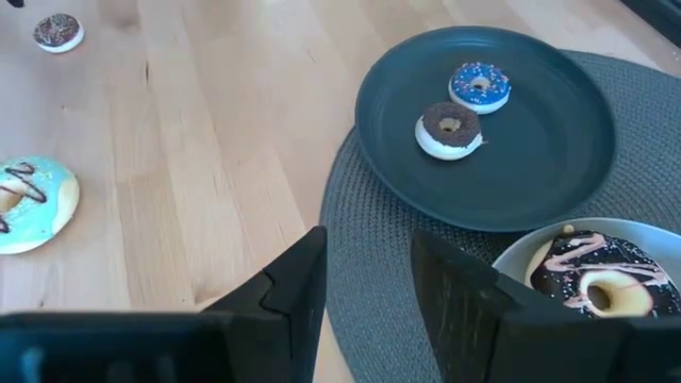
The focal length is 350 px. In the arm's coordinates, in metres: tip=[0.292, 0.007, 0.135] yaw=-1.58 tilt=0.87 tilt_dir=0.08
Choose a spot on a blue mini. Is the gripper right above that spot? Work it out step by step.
Blue mini: pixel (480, 86)
Spot straight below the gripper: (376, 321)
Error right in the image ≈ 0.096 m
Error up in the image ≈ 0.183 m
Image right, in the arm's axes = (cos(yaw), sin(yaw)) = (cos(-1.58), sin(-1.58)) = (-0.009, -1.000)
Image up, in the arm's axes = (-sin(yaw), cos(yaw)) = (1.000, -0.009)
Move = error right × image right + error up × image up = 0.096 × (-0.009, -1.000) + 0.183 × (1.000, -0.009) = (0.182, -0.098) m
Goal = tip + move = (0.292, 0.007) + (0.182, -0.098) = (0.474, -0.091) m
Length of the move = √(0.182² + (-0.098)²) = 0.207 m
Lined up (within 0.02 m)? 0.207 ≥ 0.02, so no
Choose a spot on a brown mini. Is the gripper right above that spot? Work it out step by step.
Brown mini: pixel (449, 127)
Spot straight below the gripper: (376, 321)
Error right in the image ≈ 0.065 m
Error up in the image ≈ 0.141 m
Image right, in the arm's axes = (cos(yaw), sin(yaw)) = (cos(-1.58), sin(-1.58)) = (-0.009, -1.000)
Image up, in the arm's axes = (-sin(yaw), cos(yaw)) = (1.000, -0.009)
Move = error right × image right + error up × image up = 0.065 × (-0.009, -1.000) + 0.141 × (1.000, -0.009) = (0.140, -0.066) m
Goal = tip + move = (0.292, 0.007) + (0.140, -0.066) = (0.432, -0.059) m
Length of the move = √(0.140² + (-0.066)²) = 0.155 m
Lined up (within 0.02 m)? 0.155 ≥ 0.02, so no
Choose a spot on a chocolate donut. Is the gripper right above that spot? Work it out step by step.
Chocolate donut: pixel (585, 282)
Spot straight below the gripper: (376, 321)
Error right in the image ≈ 0.126 m
Error up in the image ≈ 0.015 m
Image right, in the arm's axes = (cos(yaw), sin(yaw)) = (cos(-1.58), sin(-1.58)) = (-0.009, -1.000)
Image up, in the arm's axes = (-sin(yaw), cos(yaw)) = (1.000, -0.009)
Move = error right × image right + error up × image up = 0.126 × (-0.009, -1.000) + 0.015 × (1.000, -0.009) = (0.014, -0.126) m
Goal = tip + move = (0.292, 0.007) + (0.014, -0.126) = (0.306, -0.119) m
Length of the move = √(0.014² + (-0.126)²) = 0.127 m
Lined up (within 0.02 m)? 0.127 ≥ 0.02, so no
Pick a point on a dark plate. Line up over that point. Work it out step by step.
Dark plate: pixel (553, 169)
Spot straight below the gripper: (376, 321)
Error right in the image ≈ 0.140 m
Error up in the image ≈ 0.105 m
Image right, in the arm's axes = (cos(yaw), sin(yaw)) = (cos(-1.58), sin(-1.58)) = (-0.009, -1.000)
Image up, in the arm's axes = (-sin(yaw), cos(yaw)) = (1.000, -0.009)
Move = error right × image right + error up × image up = 0.140 × (-0.009, -1.000) + 0.105 × (1.000, -0.009) = (0.104, -0.141) m
Goal = tip + move = (0.292, 0.007) + (0.104, -0.141) = (0.396, -0.134) m
Length of the move = √(0.104² + (-0.141)²) = 0.175 m
Lined up before the move (within 0.02 m)? 0.175 ≥ 0.02, so no
